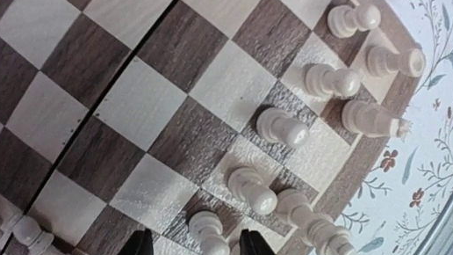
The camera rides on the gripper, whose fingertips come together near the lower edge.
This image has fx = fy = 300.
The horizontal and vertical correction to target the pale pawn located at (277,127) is 3 centimetres right and 2 centimetres up.
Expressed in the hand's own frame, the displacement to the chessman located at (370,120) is 8 centimetres right, 2 centimetres up and 4 centimetres forward.
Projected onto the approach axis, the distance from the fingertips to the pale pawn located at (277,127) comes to 4 centimetres.
